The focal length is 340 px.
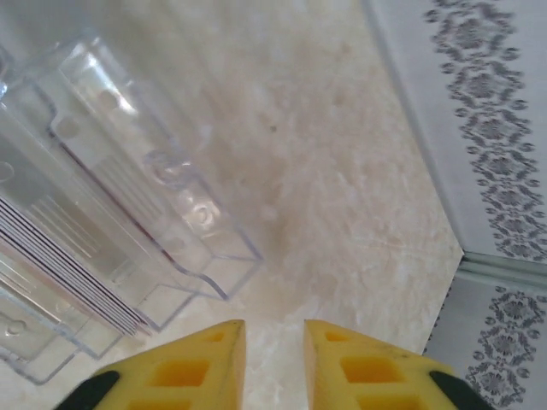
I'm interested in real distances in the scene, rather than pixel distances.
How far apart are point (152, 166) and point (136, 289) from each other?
77 millimetres

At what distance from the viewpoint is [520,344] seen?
1.579 ft

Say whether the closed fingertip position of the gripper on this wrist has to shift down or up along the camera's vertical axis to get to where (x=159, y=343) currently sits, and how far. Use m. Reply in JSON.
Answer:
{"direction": "down", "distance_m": 0.053}

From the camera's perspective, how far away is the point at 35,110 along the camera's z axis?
0.542 feet

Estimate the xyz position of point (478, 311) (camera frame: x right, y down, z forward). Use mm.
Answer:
(333, 167, 543)

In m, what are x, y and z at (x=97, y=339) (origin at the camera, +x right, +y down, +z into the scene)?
(-0.102, 0.076, 0.193)

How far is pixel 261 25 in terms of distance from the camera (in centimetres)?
24.9

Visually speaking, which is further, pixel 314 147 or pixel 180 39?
pixel 314 147

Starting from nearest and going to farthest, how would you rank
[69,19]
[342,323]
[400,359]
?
[400,359] < [69,19] < [342,323]

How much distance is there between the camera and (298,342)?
0.998 ft

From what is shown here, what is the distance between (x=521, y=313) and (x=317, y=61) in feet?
1.628

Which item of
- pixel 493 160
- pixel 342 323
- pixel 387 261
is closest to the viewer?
pixel 342 323

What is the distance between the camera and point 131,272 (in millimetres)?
203

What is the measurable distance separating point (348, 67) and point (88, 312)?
29.0 cm

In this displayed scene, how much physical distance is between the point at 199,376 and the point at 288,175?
21.8 centimetres

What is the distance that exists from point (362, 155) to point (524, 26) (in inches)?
6.95

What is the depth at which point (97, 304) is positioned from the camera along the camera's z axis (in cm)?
19.1

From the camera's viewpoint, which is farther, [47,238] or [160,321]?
[160,321]

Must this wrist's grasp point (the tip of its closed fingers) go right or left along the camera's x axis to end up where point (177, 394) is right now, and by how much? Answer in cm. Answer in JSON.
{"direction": "left", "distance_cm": 1.8}

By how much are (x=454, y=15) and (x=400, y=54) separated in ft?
0.197

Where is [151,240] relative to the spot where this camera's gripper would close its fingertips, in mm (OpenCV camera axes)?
(-77, -16, 116)

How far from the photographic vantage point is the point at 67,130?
0.175 m

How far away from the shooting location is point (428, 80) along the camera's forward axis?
14.96 inches

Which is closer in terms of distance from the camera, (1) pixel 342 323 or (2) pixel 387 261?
(1) pixel 342 323

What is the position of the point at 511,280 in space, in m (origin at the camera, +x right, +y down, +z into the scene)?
(0.382, 0.116, 0.535)

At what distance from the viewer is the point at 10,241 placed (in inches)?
6.40

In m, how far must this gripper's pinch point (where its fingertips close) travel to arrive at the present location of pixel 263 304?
0.185
